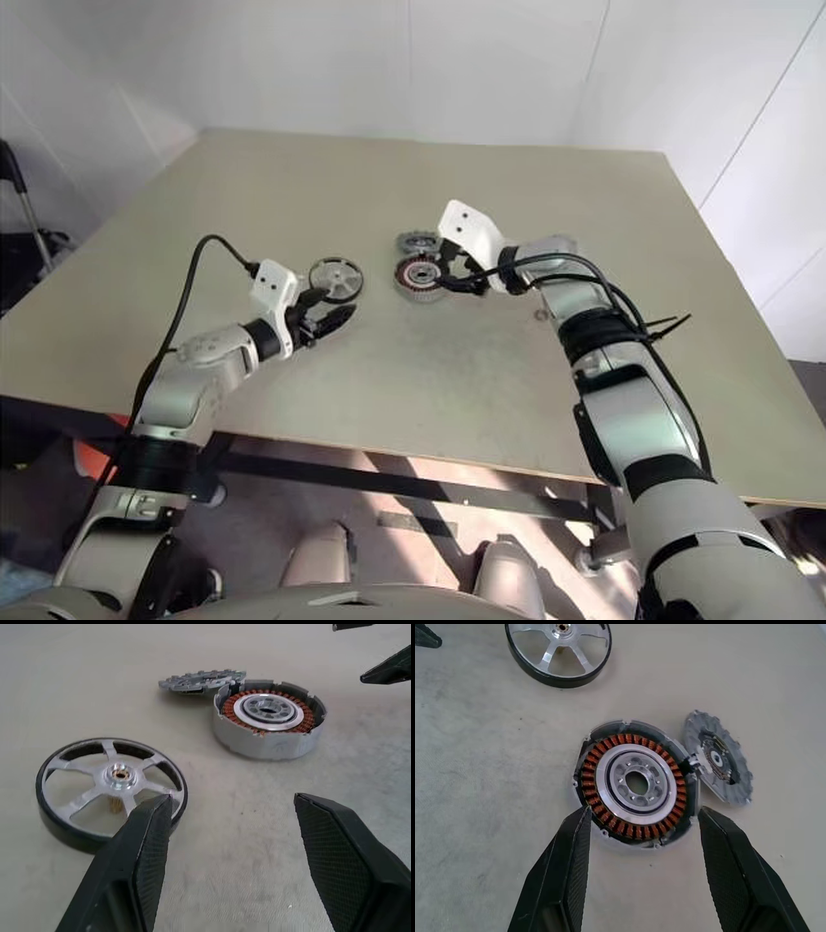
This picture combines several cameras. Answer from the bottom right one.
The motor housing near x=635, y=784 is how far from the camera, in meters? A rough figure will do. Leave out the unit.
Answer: 0.18
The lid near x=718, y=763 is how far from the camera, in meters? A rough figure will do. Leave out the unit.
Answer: 0.22
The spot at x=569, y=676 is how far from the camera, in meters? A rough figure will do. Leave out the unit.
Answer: 0.20
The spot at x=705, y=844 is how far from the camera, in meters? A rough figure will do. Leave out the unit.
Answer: 0.10
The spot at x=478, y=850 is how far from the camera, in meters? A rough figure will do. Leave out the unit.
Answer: 0.14
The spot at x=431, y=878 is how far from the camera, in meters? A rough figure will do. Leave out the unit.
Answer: 0.13
